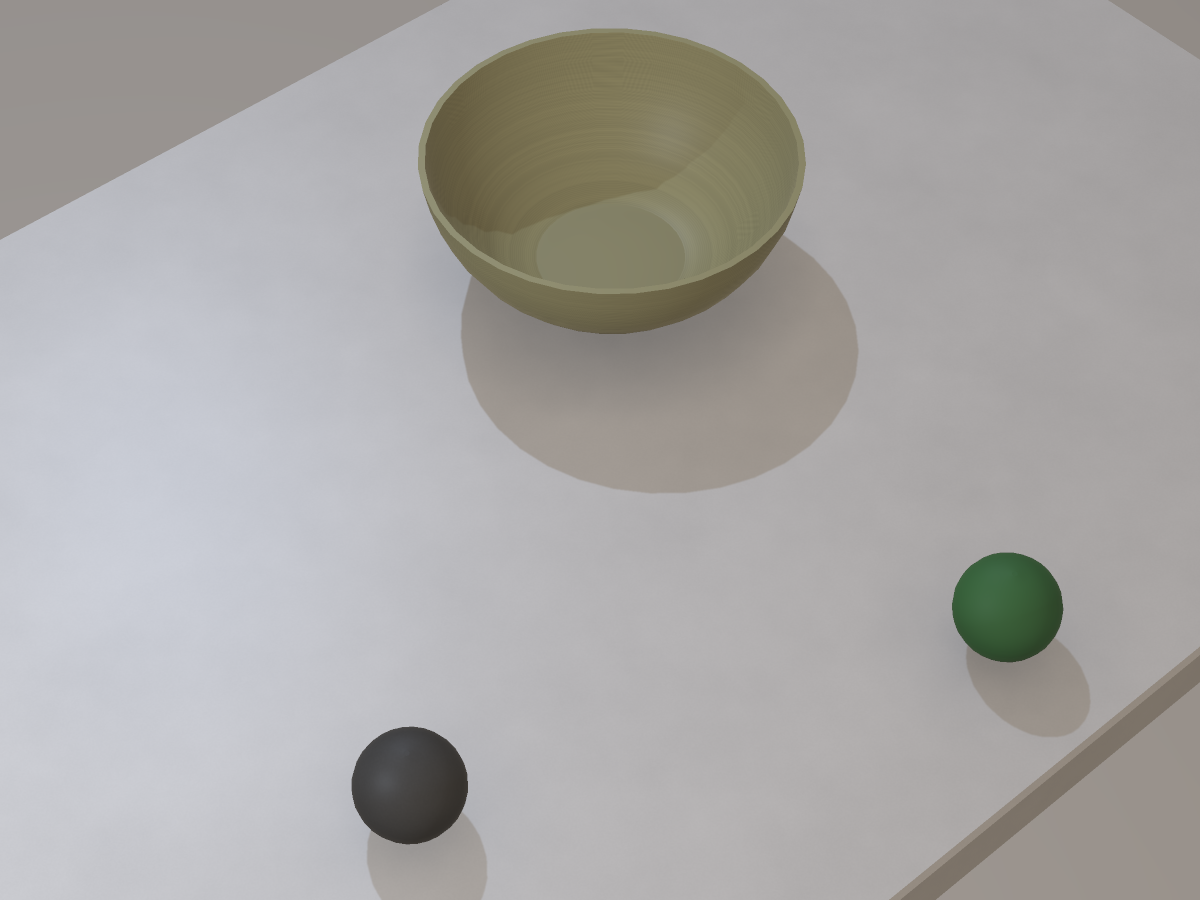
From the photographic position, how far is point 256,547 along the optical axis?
0.989 meters

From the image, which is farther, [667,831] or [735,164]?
[735,164]

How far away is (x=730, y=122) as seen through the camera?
1.096 meters

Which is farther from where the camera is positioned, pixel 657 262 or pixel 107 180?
pixel 107 180

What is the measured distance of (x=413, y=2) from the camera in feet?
7.682

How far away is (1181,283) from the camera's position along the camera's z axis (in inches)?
42.84

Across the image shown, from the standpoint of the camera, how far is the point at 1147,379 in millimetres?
1050

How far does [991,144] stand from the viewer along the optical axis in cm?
114.7

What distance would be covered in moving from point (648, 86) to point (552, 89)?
4.4cm

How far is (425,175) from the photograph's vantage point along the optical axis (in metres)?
1.036

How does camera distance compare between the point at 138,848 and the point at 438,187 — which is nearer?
the point at 138,848

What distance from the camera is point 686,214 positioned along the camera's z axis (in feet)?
3.629

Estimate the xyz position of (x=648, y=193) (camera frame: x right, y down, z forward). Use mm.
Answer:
(22, -118, 1115)

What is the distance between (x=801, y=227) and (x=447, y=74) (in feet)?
0.646

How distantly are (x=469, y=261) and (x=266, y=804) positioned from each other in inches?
9.76

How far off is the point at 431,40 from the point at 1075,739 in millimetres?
488

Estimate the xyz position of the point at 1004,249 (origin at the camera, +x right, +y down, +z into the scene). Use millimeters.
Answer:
(184, -91, 1101)

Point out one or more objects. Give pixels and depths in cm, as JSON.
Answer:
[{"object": "bowl", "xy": [611, 176], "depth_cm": 111.9}]
